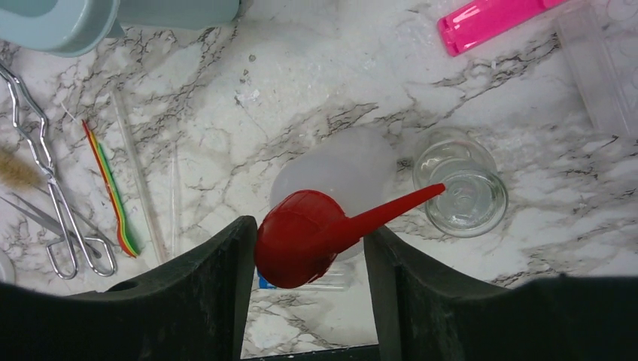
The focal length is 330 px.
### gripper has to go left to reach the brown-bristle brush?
yes

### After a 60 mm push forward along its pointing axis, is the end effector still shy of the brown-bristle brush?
yes

